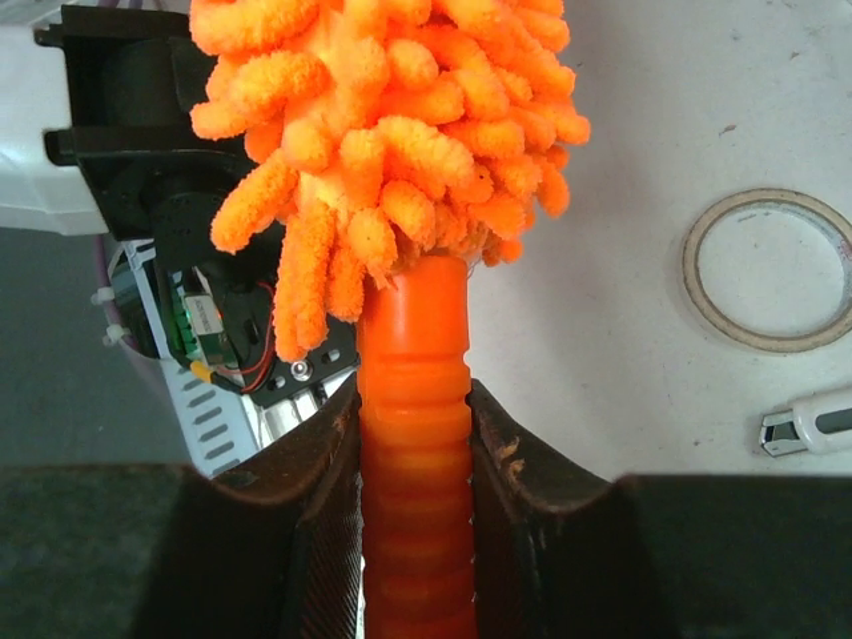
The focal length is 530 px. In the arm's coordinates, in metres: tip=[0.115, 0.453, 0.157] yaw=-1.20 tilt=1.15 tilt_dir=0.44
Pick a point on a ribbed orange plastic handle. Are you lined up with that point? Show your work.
Ribbed orange plastic handle: at (413, 326)
Spot straight below the gripper: (419, 386)
Error right in the picture ≈ 0.005 m
Error up in the picture ≈ 0.007 m
Picture right, in the arm's axes = (cos(yaw), sin(yaw)) = (cos(-1.20), sin(-1.20)) = (0.362, -0.932)
Picture up, in the arm's axes = (-sin(yaw), cos(yaw)) = (0.932, 0.362)
Move = error right × picture right + error up × picture up = 0.005 × (0.362, -0.932) + 0.007 × (0.932, 0.362) = (0.008, -0.002) m
Target = tip + move = (0.115, 0.453) + (0.008, -0.002) = (0.123, 0.451) m
Distance to move = √(0.008² + (-0.002)²) = 0.008 m
Lined up (within 0.02 m)? 0.008 < 0.02, so yes
